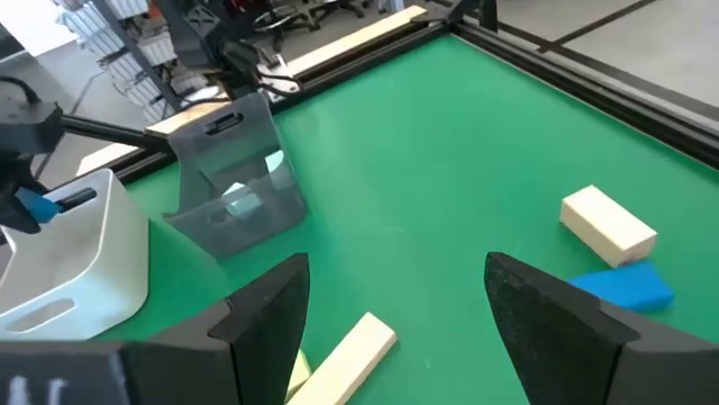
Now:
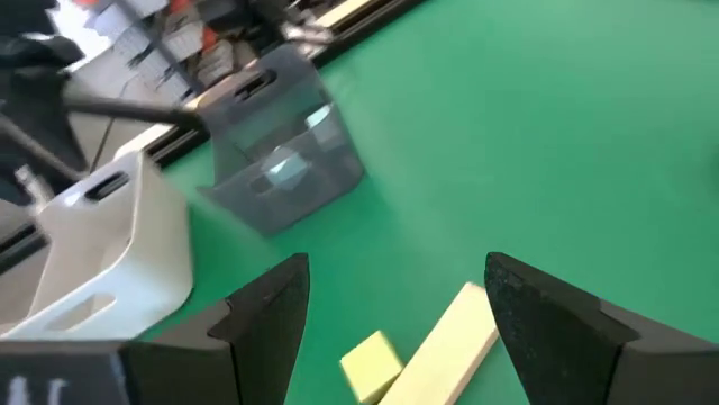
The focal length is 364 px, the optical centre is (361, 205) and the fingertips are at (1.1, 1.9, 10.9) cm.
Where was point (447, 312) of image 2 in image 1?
[350, 333]
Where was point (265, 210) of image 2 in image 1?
[222, 236]
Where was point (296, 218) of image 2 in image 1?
[248, 244]
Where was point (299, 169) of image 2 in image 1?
[254, 205]
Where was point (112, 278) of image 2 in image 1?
[77, 285]
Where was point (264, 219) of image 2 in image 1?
[220, 244]
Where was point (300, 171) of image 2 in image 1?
[255, 206]
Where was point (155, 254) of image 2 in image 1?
[117, 266]
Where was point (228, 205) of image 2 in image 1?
[188, 230]
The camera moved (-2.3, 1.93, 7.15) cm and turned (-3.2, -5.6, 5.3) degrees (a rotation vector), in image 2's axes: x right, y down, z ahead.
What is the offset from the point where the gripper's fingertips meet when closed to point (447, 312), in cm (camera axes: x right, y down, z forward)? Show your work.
Match in image 1: (350, 333)
Lens distortion: small
Corrected for the turn = (350, 333) rotated by (3.2, 5.6, -5.3) degrees = (396, 310)
Parallax in x = 396 - 447 = -51 px
Pixels from centre = 396 - 361 = 35 px
Depth = (focal length * move right - pixels from centre * move ahead) / parallax = (364 * (-2.3) - 35 * 7.15) / (-51) = (-837.2 - 250.25) / (-51) = -1087.45 / (-51) = 21.3 cm
Right of the camera = (x - centre x) * depth / focal length = (447 - 361) * 21.3 / 364 = 5.0 cm
Down from the camera = (y - centre y) * depth / focal length = (312 - 205) * 21.3 / 364 = 6.3 cm
From the fingertips = (right, down, depth) - fingertips = (5.0, 6.3, 21.3) - (1.1, 1.9, 10.9) = (3.9, 4.4, 10.4) cm
If I closed now, would that point be between the fingertips? no
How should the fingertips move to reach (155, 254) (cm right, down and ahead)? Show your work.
Match in image 1: (117, 266)
Lens distortion: small, but the parallax is too slight for a reliable depth
Estimated depth ~ 30.3 cm
Right of the camera ~ -17.3 cm
Down from the camera ~ 4.2 cm
From the fingertips = (right, down, depth) - fingertips = (-17.3, 4.2, 30.3) - (1.1, 1.9, 10.9) = (-18.4, 2.3, 19.4) cm
If I closed now, would that point be between the fingertips? no
